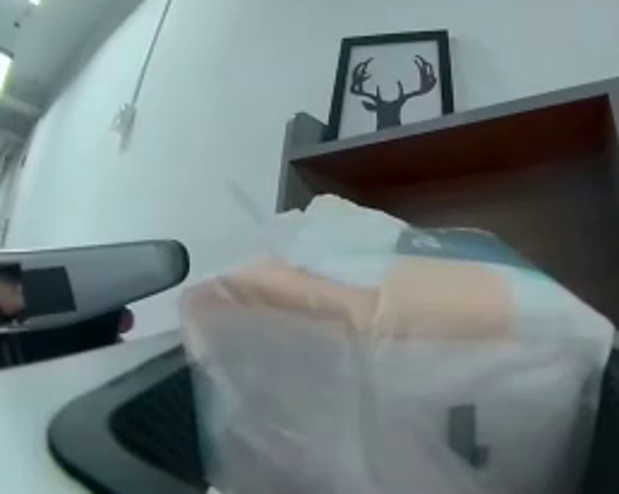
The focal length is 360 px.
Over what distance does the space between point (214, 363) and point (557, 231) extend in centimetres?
34.7

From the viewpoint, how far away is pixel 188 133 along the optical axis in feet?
2.816

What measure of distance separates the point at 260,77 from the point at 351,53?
12.26 inches

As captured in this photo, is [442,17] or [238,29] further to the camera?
[238,29]

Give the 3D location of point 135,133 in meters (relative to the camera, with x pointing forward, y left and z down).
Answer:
(1.119, 0.577, -0.343)

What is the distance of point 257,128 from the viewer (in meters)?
0.665

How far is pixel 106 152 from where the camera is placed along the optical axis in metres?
1.298

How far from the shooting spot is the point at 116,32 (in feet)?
5.700

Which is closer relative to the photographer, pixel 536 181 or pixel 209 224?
pixel 536 181

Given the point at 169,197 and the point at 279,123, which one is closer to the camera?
the point at 279,123

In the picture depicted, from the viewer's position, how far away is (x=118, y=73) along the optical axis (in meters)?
1.460

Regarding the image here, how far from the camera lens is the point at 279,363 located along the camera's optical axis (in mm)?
72

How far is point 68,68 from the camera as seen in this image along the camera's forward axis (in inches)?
103.03

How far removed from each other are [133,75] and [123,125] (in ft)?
0.862

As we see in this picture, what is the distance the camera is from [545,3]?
1.043 feet

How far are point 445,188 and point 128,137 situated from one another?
1.129m

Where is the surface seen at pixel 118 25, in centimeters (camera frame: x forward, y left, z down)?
(176.4, 115.6, -118.5)
